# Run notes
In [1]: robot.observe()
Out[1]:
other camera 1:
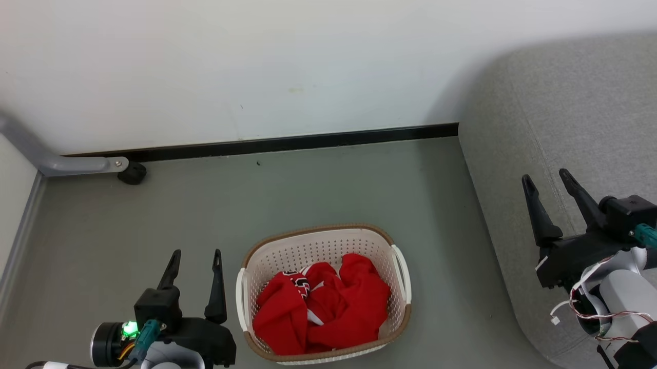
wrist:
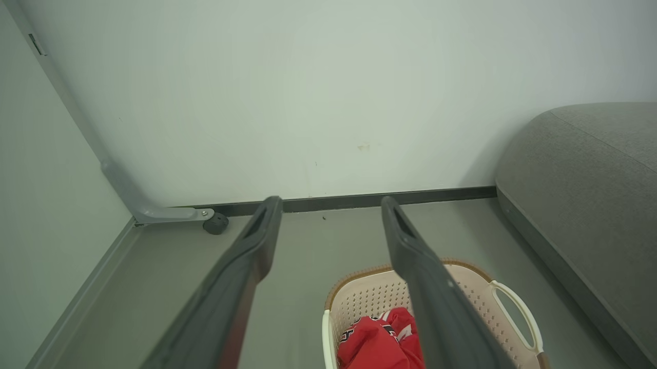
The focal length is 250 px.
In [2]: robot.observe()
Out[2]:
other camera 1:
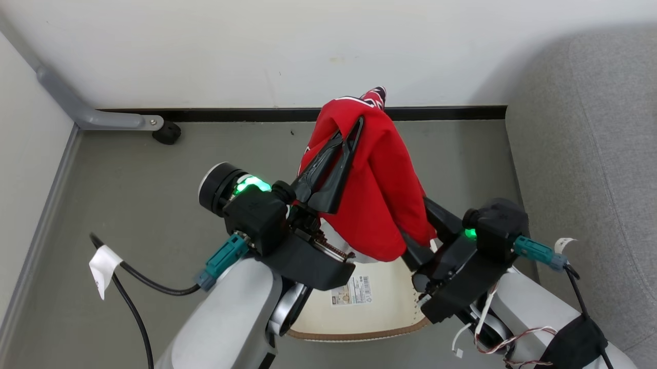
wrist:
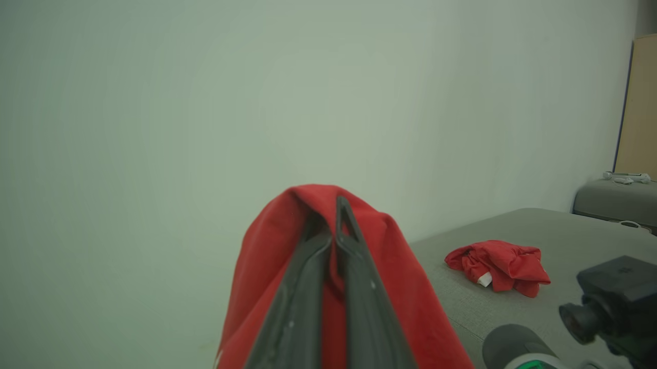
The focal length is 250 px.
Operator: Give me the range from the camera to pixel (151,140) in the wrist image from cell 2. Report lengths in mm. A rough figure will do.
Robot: approx. 425 mm
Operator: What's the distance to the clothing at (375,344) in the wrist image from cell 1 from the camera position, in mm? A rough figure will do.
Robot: approx. 371 mm
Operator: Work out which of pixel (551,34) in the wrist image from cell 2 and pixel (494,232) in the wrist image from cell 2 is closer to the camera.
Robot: pixel (494,232) in the wrist image from cell 2
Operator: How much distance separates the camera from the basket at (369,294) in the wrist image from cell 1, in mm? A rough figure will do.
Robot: approx. 461 mm
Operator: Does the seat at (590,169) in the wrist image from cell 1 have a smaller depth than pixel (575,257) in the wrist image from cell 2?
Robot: yes
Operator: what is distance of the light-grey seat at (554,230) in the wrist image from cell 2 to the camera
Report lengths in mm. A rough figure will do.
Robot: approx. 811 mm
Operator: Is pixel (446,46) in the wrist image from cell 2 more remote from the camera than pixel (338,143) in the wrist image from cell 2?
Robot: yes
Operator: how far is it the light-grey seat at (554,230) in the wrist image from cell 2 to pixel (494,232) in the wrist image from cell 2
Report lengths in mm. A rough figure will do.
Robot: approx. 197 mm
